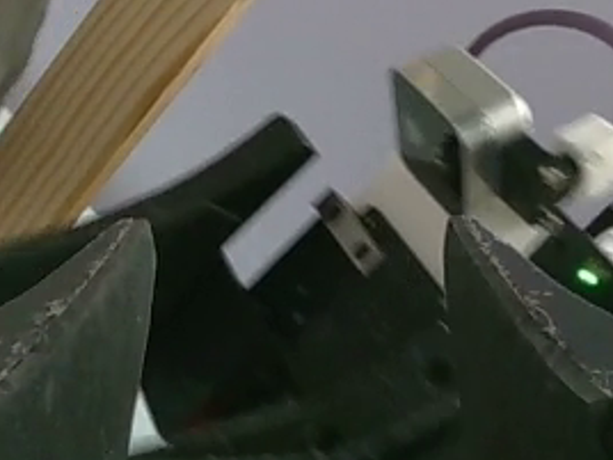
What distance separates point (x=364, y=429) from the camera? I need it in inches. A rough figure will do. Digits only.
11
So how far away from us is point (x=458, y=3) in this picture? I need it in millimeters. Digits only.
896
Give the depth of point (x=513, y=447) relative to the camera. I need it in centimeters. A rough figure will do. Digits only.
11
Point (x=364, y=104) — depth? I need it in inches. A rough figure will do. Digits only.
37
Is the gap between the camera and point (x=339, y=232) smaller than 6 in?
No.
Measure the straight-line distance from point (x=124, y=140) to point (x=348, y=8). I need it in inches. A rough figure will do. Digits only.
25
